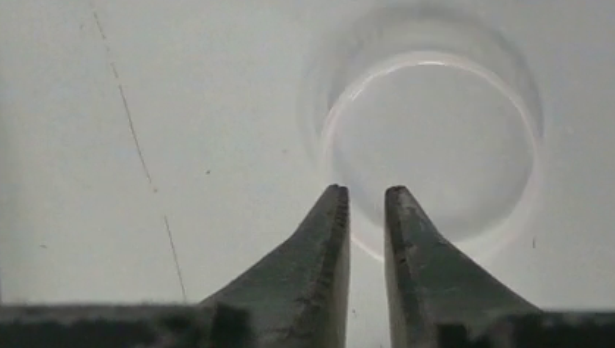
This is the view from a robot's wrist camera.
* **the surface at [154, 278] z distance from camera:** 0.230 meters
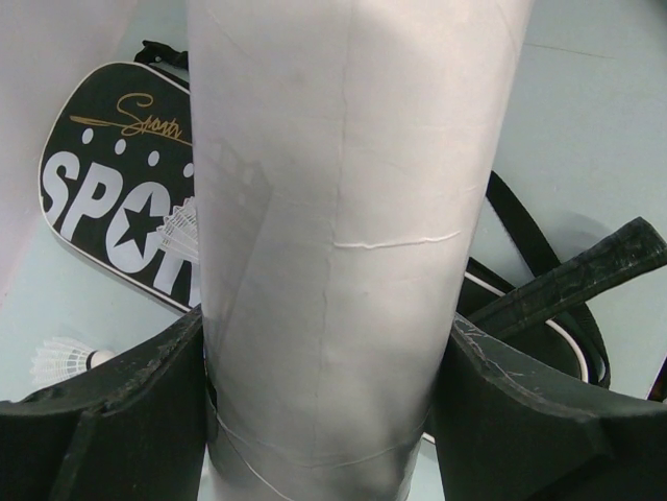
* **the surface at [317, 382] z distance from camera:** 0.085 meters
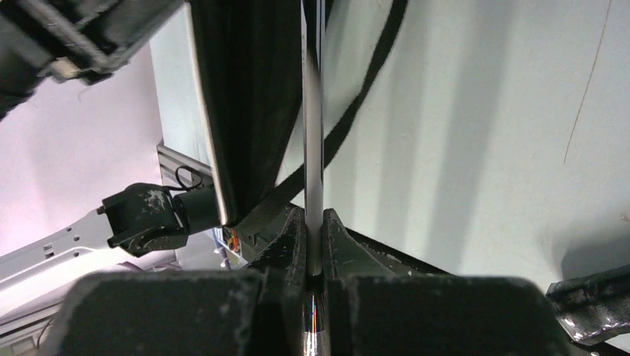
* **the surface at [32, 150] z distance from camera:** 0.566 meters
